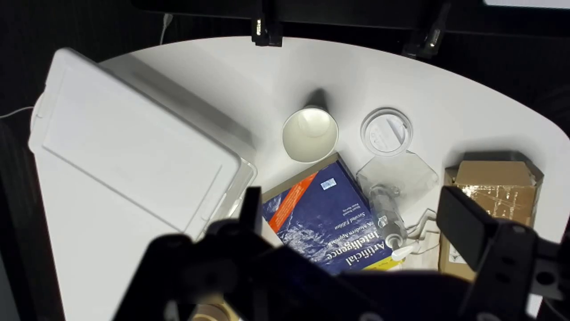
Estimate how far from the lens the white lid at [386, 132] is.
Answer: 59 cm
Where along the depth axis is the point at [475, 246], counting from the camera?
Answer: 13 cm
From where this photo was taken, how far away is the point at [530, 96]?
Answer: 127 cm
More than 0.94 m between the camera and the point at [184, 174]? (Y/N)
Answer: N
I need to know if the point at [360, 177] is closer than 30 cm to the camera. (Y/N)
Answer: N
